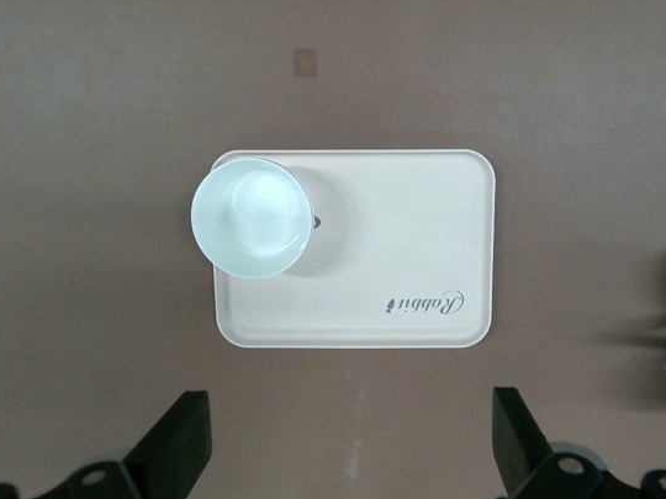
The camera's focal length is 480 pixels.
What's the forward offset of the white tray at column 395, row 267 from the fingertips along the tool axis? 36.3 cm
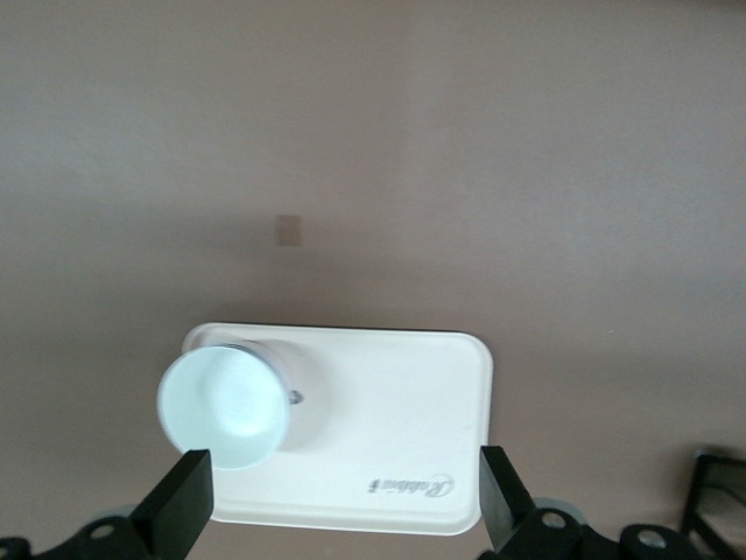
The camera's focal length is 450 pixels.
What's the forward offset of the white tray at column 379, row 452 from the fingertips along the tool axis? 29.2 cm
